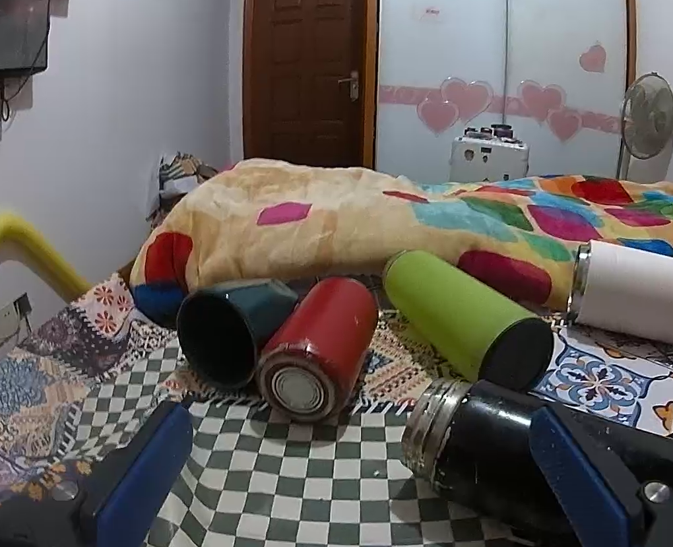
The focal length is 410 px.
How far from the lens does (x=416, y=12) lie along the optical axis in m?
1.803

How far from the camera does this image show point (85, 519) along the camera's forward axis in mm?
58

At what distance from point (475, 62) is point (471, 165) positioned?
0.667m

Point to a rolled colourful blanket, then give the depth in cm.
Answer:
(361, 220), 61.7 cm

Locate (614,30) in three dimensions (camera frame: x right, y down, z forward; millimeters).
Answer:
(1552, -1423, 1597)

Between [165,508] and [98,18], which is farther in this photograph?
[98,18]

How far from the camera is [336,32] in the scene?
238.7 centimetres

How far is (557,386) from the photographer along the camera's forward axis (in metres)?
0.263

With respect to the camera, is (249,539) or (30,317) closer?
(249,539)

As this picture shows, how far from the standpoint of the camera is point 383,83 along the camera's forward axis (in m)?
1.990

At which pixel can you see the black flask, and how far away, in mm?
(466, 444), 153 mm

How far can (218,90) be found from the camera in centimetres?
246.6

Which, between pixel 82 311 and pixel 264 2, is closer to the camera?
pixel 82 311

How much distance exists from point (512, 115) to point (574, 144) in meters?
0.401

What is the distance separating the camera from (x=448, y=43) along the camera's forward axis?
72.68 inches

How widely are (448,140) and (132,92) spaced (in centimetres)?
161.2

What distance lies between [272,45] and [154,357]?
107.05 inches

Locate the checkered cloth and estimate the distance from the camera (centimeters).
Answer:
(295, 523), 17.0 centimeters

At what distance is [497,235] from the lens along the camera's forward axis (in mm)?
616

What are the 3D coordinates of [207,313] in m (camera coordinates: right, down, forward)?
(-0.094, 0.028, 0.283)
